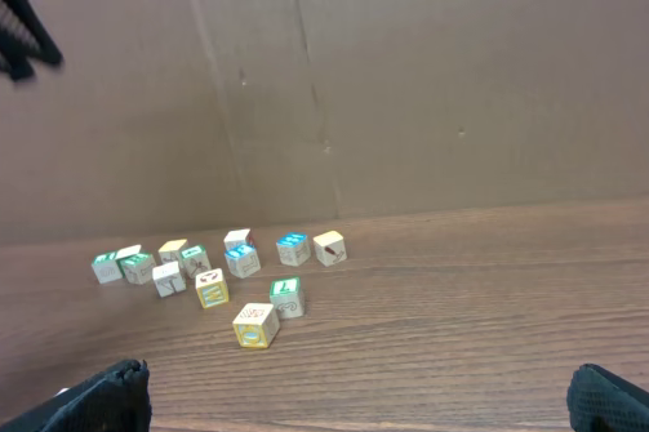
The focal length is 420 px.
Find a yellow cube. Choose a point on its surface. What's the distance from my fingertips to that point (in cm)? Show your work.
Where the fingertips would meet: pixel (368, 384), depth ≈ 9.5 cm
Yellow cube: pixel (210, 284), depth ≈ 47.1 cm
Ahead = object depth − fingertip depth = 47.1 − 9.5 = 37.6 cm
Right of the fingertips ≈ -17.8 cm
Down from the fingertips ≈ 2.6 cm
Total distance = √(ahead² + right² + down²) = √(37.6² + (-17.8)² + 2.6²) = 41.7 cm
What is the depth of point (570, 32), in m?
0.506
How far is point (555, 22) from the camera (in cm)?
50.4
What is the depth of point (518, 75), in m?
0.535
